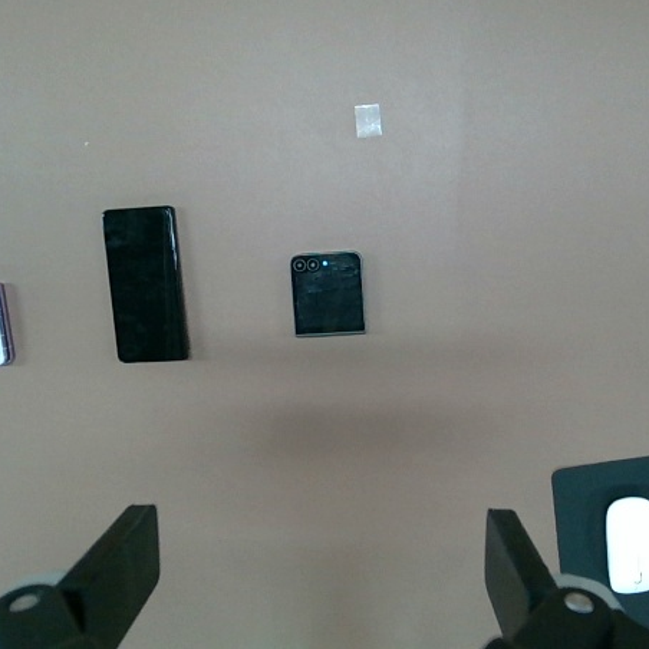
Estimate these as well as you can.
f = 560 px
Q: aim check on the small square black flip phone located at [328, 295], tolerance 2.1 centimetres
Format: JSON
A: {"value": false}
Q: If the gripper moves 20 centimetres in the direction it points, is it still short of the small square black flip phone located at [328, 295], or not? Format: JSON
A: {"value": true}
